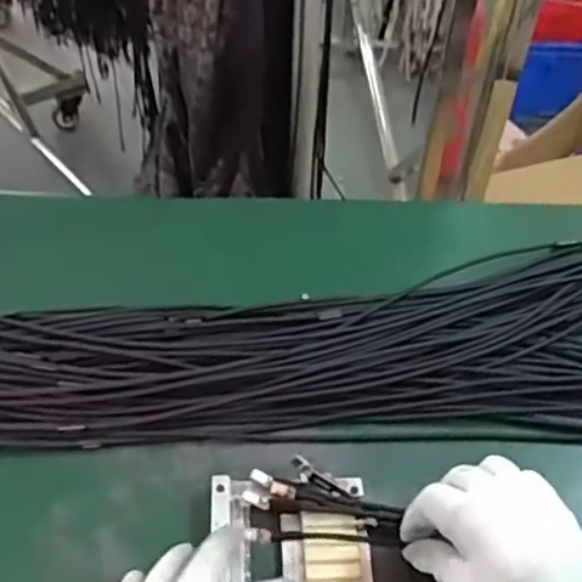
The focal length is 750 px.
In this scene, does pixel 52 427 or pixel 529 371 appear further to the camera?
pixel 529 371

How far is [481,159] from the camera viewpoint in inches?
29.05

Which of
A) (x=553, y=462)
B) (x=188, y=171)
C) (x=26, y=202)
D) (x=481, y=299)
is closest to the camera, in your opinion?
(x=553, y=462)

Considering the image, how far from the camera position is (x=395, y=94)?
1.599m

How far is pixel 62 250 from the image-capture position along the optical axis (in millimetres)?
709

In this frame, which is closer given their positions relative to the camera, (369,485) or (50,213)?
(369,485)

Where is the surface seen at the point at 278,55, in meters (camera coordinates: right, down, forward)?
(-0.013, -0.283, 0.945)

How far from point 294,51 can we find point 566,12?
1.328 m

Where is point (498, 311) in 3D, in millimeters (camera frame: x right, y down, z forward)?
(167, 17, 593)

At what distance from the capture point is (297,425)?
52.9cm

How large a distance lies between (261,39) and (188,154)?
0.745 feet

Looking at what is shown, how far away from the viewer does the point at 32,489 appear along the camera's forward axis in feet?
1.604

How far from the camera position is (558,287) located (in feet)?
1.969

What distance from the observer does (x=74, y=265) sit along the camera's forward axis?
0.714 metres

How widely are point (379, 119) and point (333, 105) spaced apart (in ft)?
1.786

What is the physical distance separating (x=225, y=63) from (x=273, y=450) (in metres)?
0.632

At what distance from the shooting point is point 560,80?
1892mm

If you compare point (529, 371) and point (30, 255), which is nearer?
point (529, 371)

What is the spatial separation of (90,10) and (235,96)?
85.3cm

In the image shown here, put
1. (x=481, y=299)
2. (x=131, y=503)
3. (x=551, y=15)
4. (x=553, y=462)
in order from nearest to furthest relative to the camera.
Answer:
(x=131, y=503) → (x=553, y=462) → (x=481, y=299) → (x=551, y=15)

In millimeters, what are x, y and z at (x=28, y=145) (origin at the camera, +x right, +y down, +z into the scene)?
(-561, -307, 1680)

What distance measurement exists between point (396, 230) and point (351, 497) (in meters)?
0.253

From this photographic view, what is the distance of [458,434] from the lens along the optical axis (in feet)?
1.747
